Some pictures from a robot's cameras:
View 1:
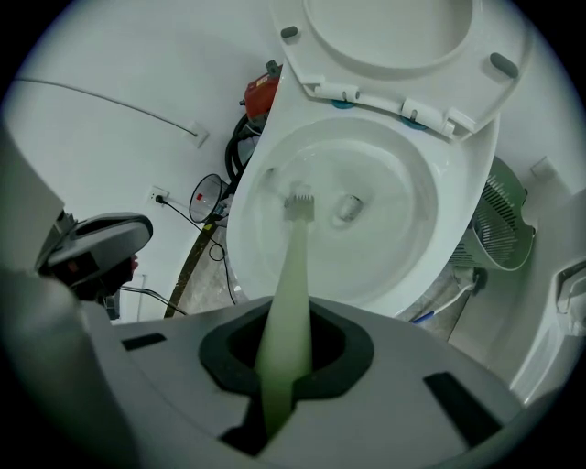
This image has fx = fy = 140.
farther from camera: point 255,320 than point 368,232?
No
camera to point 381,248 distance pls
Looking through the camera, point 381,248 is about 24.9 centimetres away.
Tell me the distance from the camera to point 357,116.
As far as I can tell, point 357,116 is 20.7 centimetres from the camera.
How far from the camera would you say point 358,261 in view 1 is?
Point 358,261 in view 1 lies at roughly 27.2 centimetres from the camera.
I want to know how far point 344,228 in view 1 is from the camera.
The camera is separated from point 344,228 in view 1 by 37.7 centimetres.
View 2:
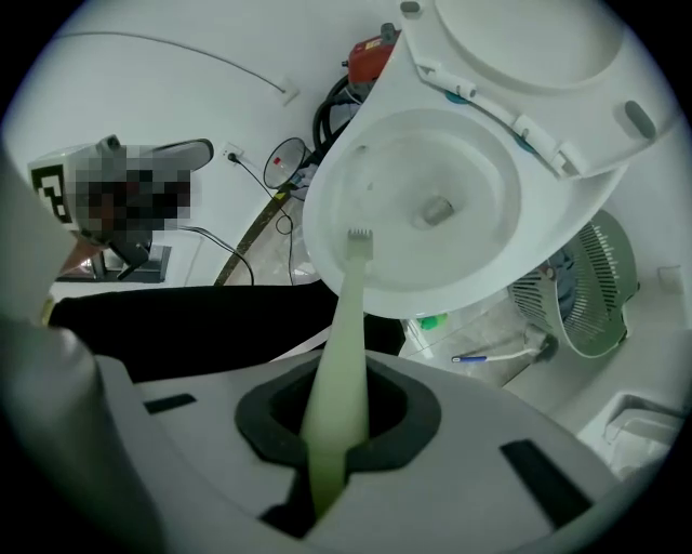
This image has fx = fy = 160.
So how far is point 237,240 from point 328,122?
Measured in 3D, the distance from point 237,240 to point 328,122 is 86.4 centimetres.
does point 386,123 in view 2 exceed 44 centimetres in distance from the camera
No
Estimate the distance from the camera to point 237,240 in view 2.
The estimated depth of point 237,240 in view 2 from the camera is 95.1 centimetres.
